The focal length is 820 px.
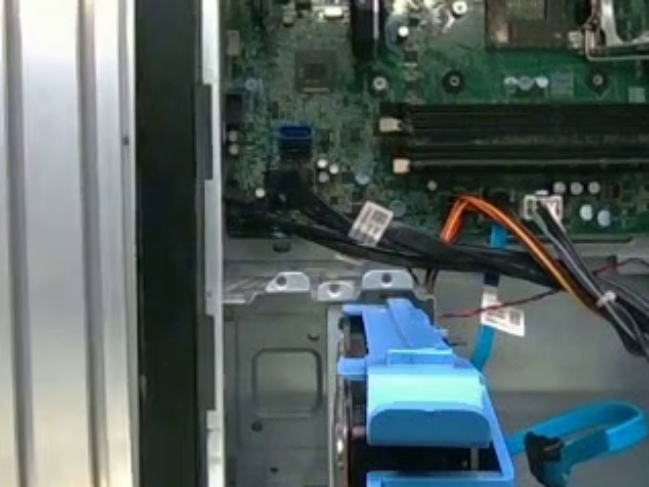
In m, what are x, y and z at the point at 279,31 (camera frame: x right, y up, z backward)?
(-0.023, 0.110, -0.419)

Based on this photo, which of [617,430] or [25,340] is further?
[25,340]

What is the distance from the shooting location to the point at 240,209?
38.8 cm

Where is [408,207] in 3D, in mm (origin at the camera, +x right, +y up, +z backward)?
(43, 18, -416)

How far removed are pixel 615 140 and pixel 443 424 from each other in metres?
0.333

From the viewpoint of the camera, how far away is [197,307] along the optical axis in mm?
266

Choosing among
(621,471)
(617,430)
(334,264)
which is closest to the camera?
(617,430)

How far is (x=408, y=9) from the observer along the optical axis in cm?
41.7

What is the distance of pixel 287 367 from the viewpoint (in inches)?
17.19

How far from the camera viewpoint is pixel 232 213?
0.396 metres

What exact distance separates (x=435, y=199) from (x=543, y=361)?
0.355ft

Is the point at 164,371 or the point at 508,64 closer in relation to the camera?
the point at 164,371

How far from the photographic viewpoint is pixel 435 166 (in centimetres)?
40.3

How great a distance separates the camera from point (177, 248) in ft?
0.870

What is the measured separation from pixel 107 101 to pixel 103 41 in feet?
0.107

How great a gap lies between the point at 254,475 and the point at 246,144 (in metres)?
0.175

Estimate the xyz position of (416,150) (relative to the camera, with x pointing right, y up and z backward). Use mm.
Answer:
(46, 47, -404)

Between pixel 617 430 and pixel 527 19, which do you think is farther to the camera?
pixel 527 19

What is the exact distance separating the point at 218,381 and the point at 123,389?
0.625 ft

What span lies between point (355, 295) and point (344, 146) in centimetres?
15.5

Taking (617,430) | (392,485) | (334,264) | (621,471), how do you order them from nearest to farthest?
(392,485) → (617,430) → (334,264) → (621,471)

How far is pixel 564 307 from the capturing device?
436 mm

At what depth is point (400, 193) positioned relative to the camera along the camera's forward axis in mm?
416
